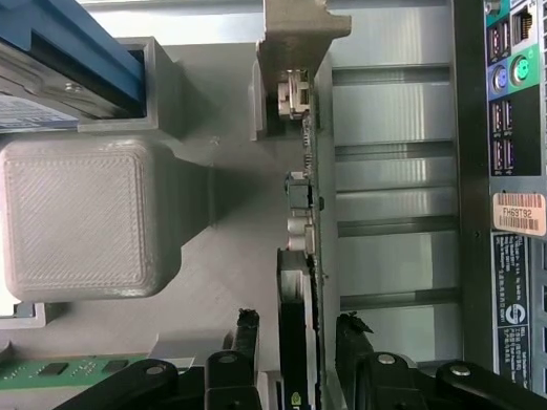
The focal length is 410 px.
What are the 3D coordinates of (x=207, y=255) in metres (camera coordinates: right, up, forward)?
(-0.034, -0.026, 0.212)

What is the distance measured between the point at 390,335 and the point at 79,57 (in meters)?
0.19

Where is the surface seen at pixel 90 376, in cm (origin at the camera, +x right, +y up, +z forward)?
(-8.4, -8.0, 19.2)

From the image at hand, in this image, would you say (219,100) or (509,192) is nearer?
(509,192)

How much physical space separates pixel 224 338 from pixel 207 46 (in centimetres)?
14.8

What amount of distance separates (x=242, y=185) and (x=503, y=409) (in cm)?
15.1

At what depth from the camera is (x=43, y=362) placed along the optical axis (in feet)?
0.68

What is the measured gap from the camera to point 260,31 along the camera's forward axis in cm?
21.2

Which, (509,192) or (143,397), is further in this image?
(509,192)

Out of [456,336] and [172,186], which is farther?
[456,336]

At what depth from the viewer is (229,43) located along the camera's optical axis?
209 millimetres

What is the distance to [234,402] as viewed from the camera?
82 millimetres

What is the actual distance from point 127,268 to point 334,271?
0.519 feet

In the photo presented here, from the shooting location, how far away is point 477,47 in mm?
196

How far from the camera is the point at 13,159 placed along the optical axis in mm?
70

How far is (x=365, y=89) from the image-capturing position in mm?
214

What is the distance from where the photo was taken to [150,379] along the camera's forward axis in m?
0.09

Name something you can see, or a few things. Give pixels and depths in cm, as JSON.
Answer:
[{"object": "silver bracket", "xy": [302, 7], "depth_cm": 8.8}, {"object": "gpu", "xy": [298, 289], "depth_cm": 13.9}]
